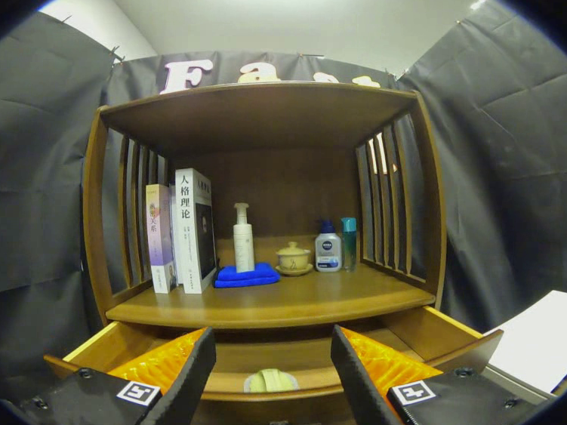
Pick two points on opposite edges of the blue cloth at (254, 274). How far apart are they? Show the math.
Actual size ~ 12.7 cm
Edges: (216, 278), (277, 272)
Size in pixels = sqrt((277 - 216)**2 + (278 - 272)**2) = 61 px
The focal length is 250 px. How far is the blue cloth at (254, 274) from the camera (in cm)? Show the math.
Distance from the camera = focal length * actual size / size in pixels = 250 * 12.7 / 61 = 52.0 cm
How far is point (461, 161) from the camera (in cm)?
90.8
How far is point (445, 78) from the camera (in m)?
0.83
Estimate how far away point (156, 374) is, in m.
0.08
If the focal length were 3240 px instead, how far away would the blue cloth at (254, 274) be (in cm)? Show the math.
Distance from the camera = focal length * actual size / size in pixels = 3240 * 12.7 / 61 = 674.6 cm
